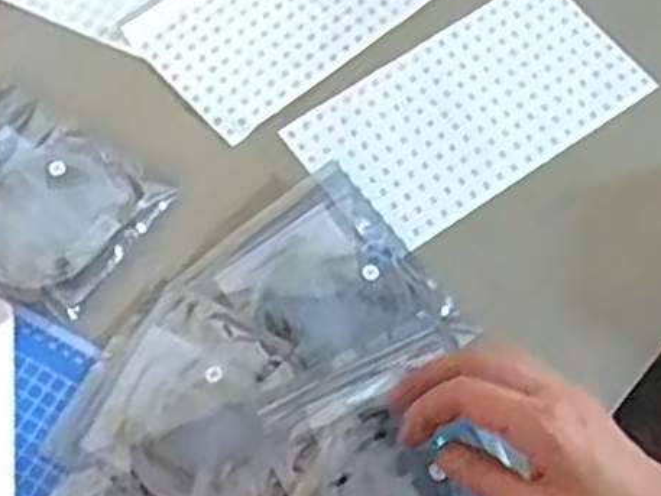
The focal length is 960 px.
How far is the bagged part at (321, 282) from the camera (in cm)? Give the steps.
Edge pixels: (320, 167), (466, 342)
True size ~ 14.1 cm
Apparent size = sqrt((466 - 320)**2 + (342 - 167)**2) = 228 px
Depth = focal length * true size / apparent size = 960 * 14.1 / 228 = 59.4 cm
